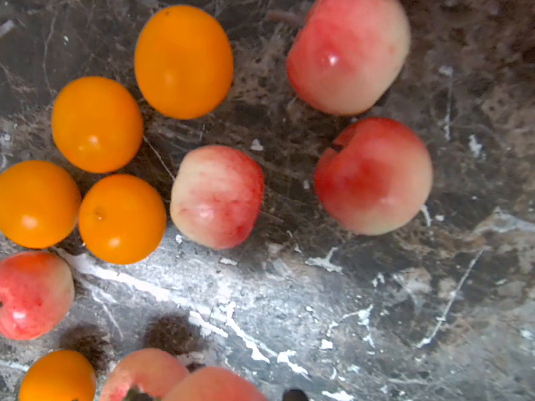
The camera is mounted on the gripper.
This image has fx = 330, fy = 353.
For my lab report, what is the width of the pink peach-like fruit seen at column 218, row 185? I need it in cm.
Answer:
3.0 cm.
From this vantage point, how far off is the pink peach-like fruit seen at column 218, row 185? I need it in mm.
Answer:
107 mm.
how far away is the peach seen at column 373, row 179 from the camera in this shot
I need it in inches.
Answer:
3.9 in.
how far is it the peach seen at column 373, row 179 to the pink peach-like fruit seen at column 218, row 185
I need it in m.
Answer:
0.047 m.
